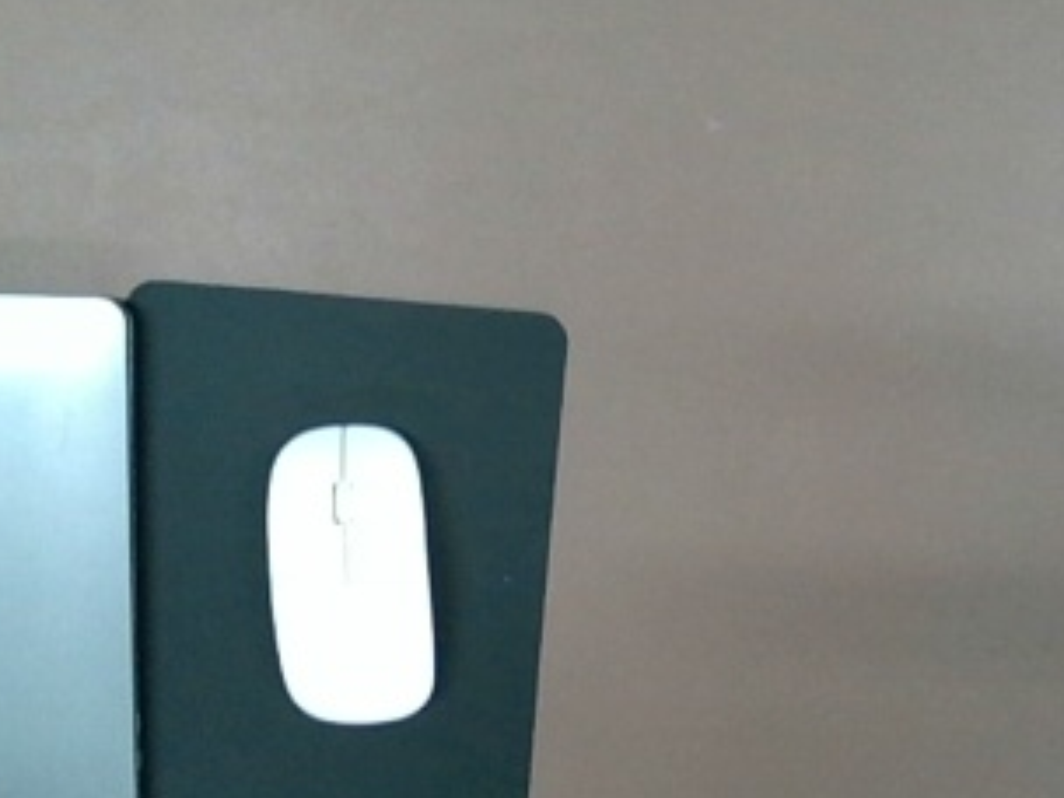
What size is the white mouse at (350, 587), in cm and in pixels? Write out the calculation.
True span ~ 11.2 cm
Opposite edges: (338, 424), (360, 721)
Apparent span = sqrt((360 - 338)**2 + (721 - 424)**2) = 298 px
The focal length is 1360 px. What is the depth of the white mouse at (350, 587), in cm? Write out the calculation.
Distance = focal length * true span / apparent span = 1360 * 11.2 / 298 = 51.1 cm
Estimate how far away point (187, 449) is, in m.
0.51
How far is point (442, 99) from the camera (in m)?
0.49
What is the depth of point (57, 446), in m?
0.50
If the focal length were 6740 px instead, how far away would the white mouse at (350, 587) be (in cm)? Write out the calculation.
Distance = focal length * true span / apparent span = 6740 * 11.2 / 298 = 253.3 cm
